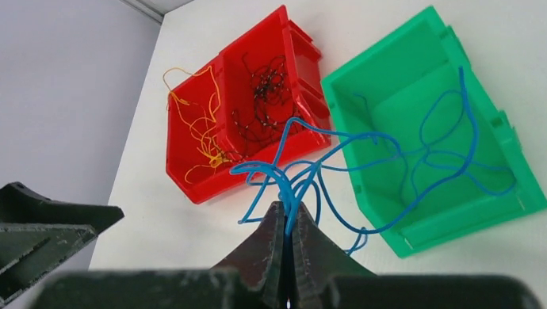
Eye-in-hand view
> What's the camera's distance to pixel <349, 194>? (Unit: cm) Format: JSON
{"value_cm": 37.6}
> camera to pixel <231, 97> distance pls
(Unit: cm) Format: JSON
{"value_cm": 45.8}
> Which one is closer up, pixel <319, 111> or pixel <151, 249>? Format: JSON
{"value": "pixel <319, 111>"}
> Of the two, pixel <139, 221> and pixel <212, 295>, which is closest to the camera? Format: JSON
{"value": "pixel <212, 295>"}
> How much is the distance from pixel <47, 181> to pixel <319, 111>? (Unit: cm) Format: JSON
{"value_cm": 64.9}
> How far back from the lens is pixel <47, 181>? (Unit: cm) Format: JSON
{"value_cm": 75.1}
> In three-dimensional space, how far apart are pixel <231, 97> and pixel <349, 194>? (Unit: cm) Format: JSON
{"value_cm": 20.1}
